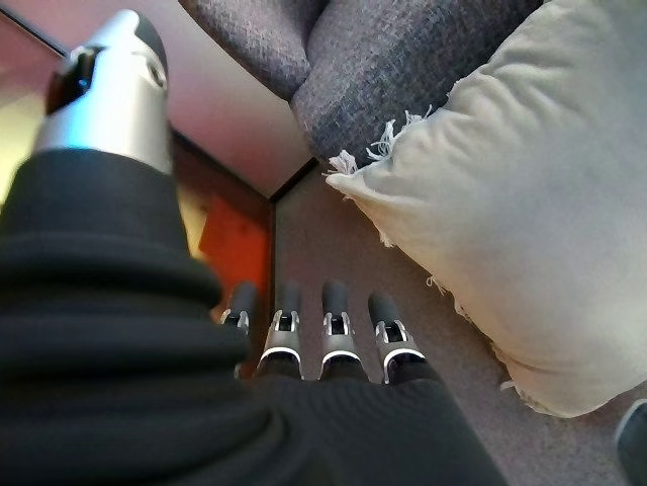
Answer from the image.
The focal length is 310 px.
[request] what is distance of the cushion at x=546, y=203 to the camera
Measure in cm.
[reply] 28
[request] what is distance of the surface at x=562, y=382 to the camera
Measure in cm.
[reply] 38
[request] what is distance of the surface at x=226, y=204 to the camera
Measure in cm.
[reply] 114
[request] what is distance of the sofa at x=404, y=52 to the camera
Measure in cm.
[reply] 35
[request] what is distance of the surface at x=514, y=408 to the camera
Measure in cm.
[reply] 41
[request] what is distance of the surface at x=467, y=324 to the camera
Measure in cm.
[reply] 51
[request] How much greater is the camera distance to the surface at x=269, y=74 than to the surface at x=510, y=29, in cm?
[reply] 18
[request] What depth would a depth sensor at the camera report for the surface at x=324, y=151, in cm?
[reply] 41
